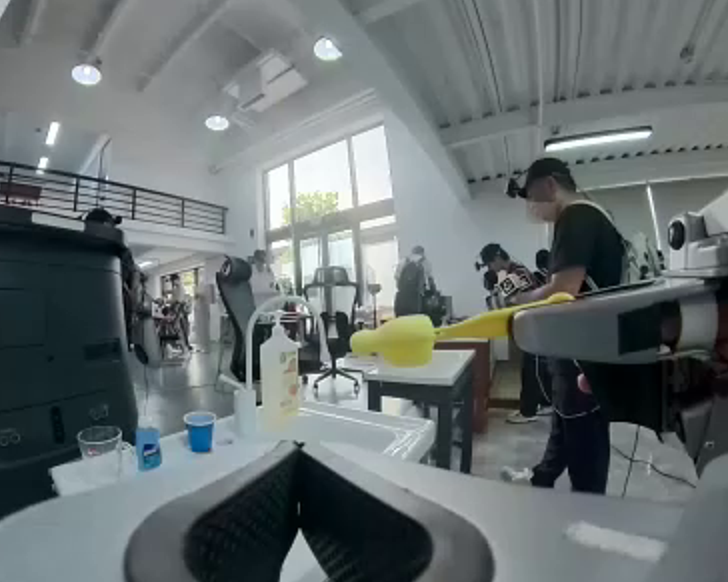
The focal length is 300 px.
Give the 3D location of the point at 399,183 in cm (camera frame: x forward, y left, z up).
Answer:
(507.3, -63.0, 182.5)

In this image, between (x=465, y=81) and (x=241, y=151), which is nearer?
(x=465, y=81)

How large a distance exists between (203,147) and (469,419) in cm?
741.5

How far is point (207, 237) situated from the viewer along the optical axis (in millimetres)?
6176

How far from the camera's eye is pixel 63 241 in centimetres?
47.5

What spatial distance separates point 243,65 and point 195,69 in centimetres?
90.9

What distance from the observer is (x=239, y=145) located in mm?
5992

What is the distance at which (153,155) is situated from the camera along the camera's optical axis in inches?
195.18

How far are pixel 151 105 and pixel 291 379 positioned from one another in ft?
23.12

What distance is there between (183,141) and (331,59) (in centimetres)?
380.3

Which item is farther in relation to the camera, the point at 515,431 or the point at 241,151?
the point at 241,151

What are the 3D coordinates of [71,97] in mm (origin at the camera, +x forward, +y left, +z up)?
(3199, 4947, 3579)

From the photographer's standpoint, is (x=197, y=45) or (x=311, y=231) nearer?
(x=197, y=45)

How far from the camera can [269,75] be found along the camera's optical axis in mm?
4587

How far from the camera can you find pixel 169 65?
381.7cm

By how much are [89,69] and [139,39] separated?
101.2cm

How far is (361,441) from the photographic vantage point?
0.70 m

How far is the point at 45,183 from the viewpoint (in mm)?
3375

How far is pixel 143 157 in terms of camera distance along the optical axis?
4.77 meters

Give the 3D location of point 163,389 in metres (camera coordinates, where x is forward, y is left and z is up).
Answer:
(2.568, 2.021, -1.034)

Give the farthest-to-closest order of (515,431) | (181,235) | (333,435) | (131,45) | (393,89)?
1. (181,235)
2. (131,45)
3. (515,431)
4. (393,89)
5. (333,435)

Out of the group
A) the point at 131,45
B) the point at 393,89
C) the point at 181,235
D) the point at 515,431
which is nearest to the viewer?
the point at 393,89

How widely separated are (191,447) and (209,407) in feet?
6.27
